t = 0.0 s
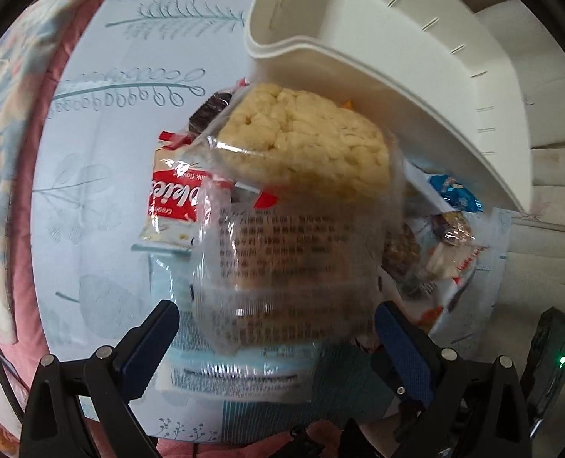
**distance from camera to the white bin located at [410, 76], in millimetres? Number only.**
207

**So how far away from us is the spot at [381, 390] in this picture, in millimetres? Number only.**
239

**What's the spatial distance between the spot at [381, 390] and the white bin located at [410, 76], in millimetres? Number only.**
395

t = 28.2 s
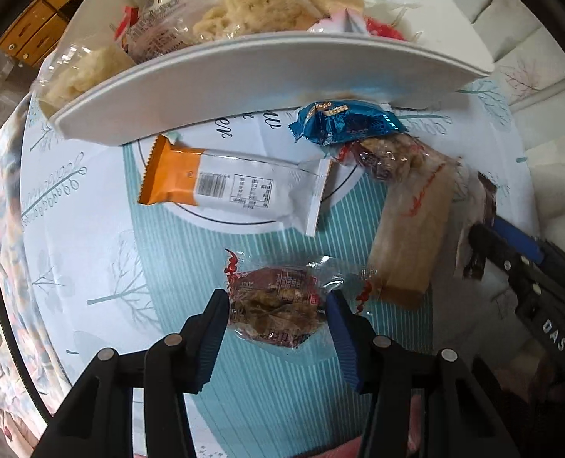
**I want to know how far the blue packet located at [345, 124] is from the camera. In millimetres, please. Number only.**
127

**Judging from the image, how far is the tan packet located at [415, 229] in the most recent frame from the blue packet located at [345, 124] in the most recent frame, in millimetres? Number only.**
82

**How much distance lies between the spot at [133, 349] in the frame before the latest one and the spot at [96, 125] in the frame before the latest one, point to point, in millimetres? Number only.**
186

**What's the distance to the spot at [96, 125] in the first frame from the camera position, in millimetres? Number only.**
142

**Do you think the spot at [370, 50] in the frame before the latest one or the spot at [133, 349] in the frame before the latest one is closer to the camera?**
spot at [133, 349] in the frame before the latest one

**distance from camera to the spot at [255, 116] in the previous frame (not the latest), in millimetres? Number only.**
116

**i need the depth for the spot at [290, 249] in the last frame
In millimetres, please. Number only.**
158

